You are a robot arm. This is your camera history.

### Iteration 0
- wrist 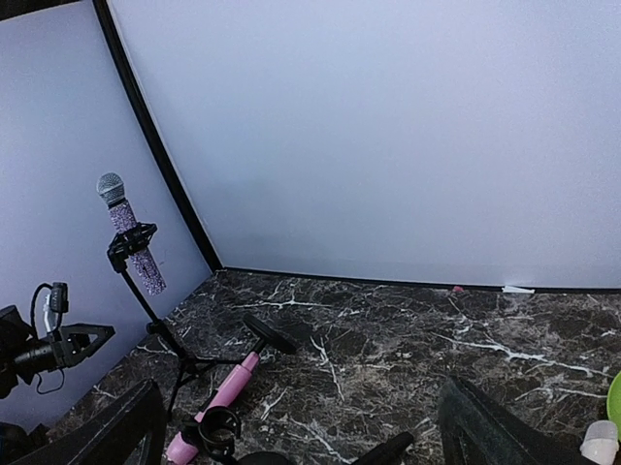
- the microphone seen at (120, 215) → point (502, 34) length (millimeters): 670
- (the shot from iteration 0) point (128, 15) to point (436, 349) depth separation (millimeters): 192
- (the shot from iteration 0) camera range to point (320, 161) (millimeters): 638

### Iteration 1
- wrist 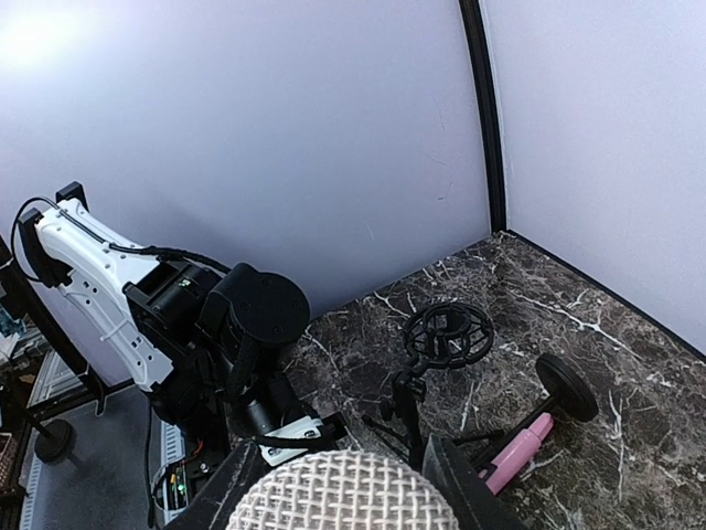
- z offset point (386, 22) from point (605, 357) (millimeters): 114
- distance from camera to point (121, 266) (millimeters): 311
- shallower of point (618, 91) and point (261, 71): point (618, 91)
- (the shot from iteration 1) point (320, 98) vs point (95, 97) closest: point (95, 97)
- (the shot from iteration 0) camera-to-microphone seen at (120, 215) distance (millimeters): 524

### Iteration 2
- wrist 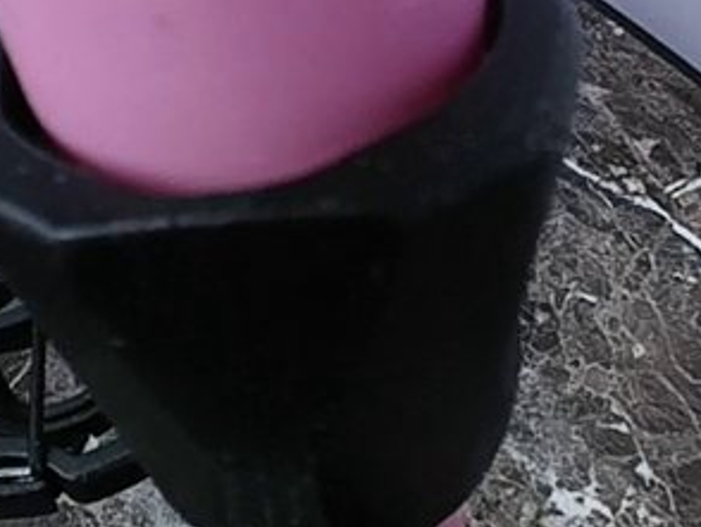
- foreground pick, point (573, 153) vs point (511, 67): point (511, 67)
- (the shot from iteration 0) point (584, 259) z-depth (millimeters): 435
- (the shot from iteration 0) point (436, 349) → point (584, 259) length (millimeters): 316
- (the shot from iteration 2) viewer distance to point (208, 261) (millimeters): 45
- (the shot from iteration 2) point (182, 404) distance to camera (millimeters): 54
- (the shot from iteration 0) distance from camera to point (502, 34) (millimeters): 350
